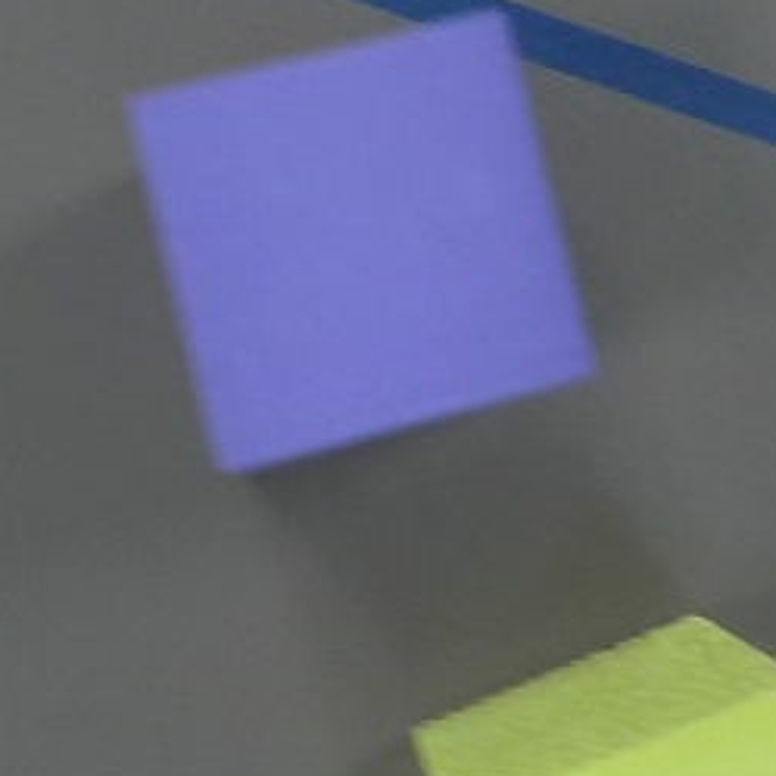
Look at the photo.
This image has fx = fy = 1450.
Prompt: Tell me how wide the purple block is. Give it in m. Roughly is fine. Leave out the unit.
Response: 0.06

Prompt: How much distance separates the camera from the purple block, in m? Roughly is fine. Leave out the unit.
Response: 0.21

